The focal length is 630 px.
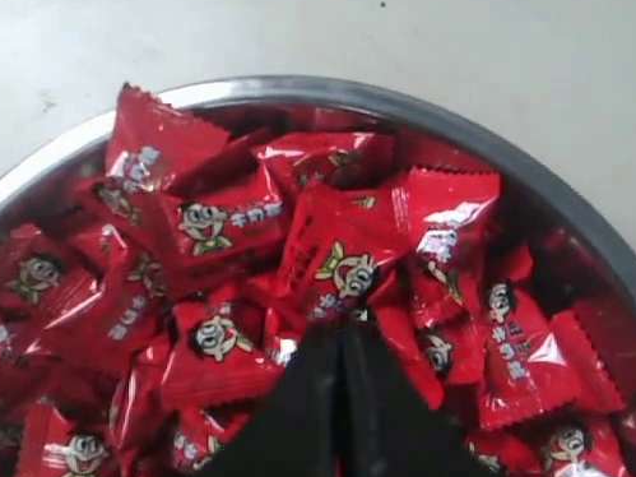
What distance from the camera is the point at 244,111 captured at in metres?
0.179

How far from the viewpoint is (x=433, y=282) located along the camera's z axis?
17.3 centimetres

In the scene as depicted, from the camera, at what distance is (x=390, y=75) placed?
0.210m

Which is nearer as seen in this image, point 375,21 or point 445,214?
point 445,214

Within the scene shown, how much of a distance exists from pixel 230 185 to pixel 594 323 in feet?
0.354

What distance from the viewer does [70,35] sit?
231 mm

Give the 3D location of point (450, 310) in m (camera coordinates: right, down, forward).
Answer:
(0.036, 0.020, 0.172)

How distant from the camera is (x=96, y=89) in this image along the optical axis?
22.6 cm

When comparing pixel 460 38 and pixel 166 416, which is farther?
pixel 460 38

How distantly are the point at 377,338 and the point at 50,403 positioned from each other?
11.0 cm

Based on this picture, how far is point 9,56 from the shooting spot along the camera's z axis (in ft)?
0.764

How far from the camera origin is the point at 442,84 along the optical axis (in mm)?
207

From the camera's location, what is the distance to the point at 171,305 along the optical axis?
0.597ft

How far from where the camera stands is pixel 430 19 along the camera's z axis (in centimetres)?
21.1

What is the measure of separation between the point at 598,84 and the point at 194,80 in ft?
0.448

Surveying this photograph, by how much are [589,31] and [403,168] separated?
0.266 ft

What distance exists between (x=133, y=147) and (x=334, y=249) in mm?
61

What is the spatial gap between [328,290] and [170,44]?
0.115m

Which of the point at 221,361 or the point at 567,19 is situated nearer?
the point at 221,361

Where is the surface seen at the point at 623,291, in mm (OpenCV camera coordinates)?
(76, 13, 156)

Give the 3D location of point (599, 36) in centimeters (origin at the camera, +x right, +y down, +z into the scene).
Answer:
(9.3, -6.6, 20.1)
